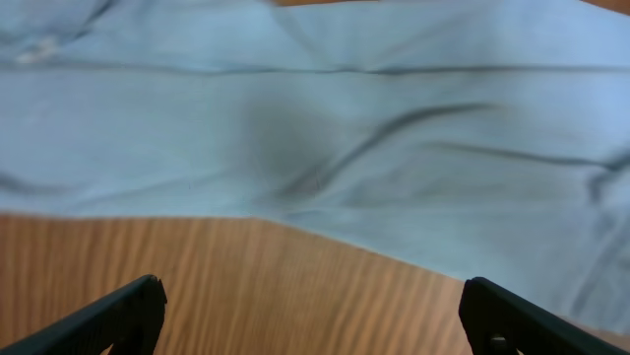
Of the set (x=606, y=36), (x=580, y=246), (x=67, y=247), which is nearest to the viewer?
(x=606, y=36)

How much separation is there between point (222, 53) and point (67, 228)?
15.1 cm

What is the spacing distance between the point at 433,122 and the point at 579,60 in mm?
81

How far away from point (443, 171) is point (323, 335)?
0.424ft

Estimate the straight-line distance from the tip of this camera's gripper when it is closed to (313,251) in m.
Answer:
0.103

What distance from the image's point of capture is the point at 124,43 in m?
0.181

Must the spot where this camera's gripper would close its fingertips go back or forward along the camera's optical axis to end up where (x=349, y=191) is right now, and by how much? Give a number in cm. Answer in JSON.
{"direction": "forward", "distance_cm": 9.4}

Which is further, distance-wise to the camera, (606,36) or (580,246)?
(580,246)

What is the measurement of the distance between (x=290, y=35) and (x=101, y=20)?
0.108 m

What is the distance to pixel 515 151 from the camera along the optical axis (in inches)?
7.02

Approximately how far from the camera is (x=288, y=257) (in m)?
0.199

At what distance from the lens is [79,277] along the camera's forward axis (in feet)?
0.692

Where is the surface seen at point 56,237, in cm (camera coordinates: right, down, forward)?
(-16.7, 4.0, 20.6)

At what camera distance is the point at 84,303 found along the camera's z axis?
21.4 centimetres

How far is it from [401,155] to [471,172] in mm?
41

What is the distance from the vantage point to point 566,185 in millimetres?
180

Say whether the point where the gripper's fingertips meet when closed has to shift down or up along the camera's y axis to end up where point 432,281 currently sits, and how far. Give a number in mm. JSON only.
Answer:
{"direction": "down", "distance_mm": 30}

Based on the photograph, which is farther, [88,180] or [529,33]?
[88,180]

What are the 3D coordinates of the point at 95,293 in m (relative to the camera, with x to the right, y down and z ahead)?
(-0.145, 0.079, 0.212)

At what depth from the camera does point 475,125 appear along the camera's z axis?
0.177 m

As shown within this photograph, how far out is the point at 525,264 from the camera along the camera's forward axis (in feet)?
0.624

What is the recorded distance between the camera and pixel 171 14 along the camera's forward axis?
17.6 centimetres

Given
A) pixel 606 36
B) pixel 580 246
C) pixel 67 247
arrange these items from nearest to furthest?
pixel 606 36 < pixel 580 246 < pixel 67 247

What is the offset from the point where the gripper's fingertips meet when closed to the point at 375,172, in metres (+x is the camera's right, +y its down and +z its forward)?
(0.037, -0.037, 0.090)

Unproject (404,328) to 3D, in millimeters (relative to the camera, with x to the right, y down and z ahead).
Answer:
(59, 98, 203)

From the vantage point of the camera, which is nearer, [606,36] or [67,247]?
[606,36]

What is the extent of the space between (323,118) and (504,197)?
0.114 metres
